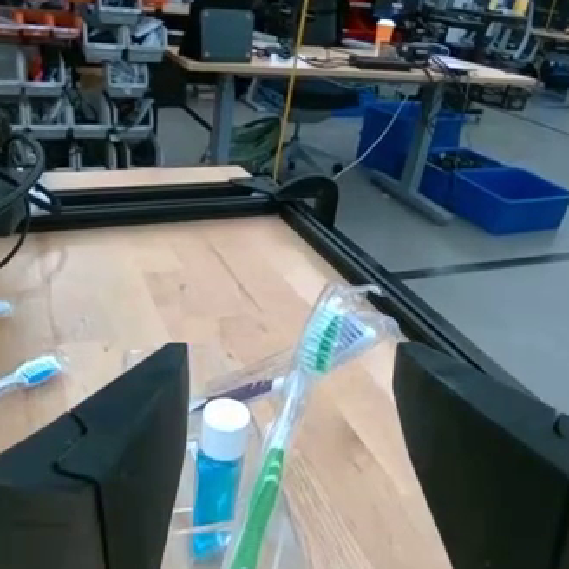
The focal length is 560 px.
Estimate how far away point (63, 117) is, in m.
2.06
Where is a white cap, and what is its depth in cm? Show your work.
Position in the image: (224, 432)
Edge pixels: (221, 460), (228, 400)
Apparent size = √((228 - 221)² + (460 - 400)²) = 60 px
Real size ≈ 2.8 cm
Distance = focal length · real size / apparent size = 560 · 2.8 / 60 = 26.1 cm
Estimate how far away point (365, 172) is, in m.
3.41
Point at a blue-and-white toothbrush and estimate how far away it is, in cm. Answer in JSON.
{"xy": [39, 368], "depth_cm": 40.8}
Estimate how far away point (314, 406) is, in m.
0.42
